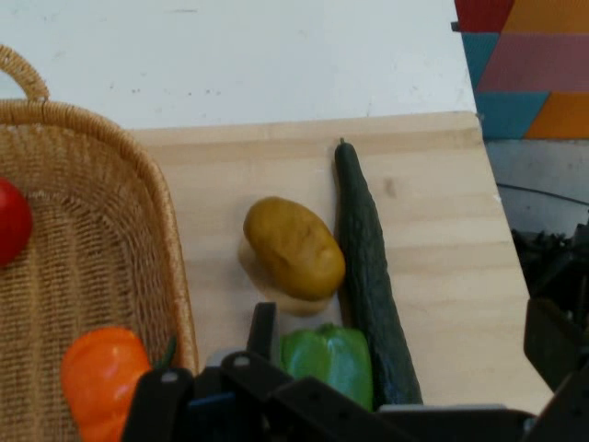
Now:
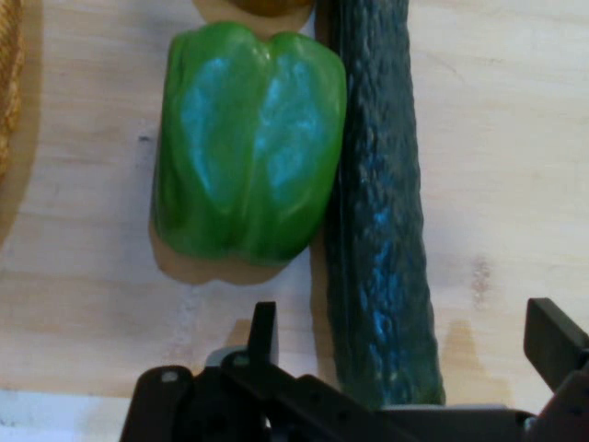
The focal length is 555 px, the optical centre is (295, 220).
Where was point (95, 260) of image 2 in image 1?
out of view
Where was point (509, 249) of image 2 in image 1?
hidden
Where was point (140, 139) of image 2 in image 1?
hidden
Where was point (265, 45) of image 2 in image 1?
[322, 335]
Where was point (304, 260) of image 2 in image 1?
out of view
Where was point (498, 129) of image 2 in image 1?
[459, 343]
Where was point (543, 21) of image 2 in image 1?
[471, 271]
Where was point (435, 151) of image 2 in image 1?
[425, 363]
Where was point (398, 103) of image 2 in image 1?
[396, 346]
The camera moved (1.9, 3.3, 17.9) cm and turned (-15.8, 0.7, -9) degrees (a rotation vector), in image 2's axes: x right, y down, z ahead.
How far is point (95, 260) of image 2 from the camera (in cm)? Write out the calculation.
In image 1: out of view, so can't triangulate
Depth by eye ≈ 22.9 cm
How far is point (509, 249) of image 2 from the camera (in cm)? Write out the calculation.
In image 1: hidden, so can't triangulate
Depth by eye ≈ 24.4 cm
